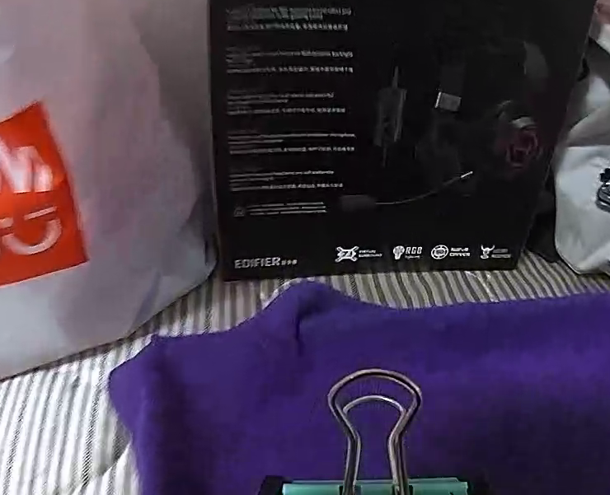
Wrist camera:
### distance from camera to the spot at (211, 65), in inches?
9

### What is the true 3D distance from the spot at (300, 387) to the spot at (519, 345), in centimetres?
12

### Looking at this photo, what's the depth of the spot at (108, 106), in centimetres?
19

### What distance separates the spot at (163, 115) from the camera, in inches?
10

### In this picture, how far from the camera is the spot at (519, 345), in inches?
10

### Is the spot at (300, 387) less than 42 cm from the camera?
yes

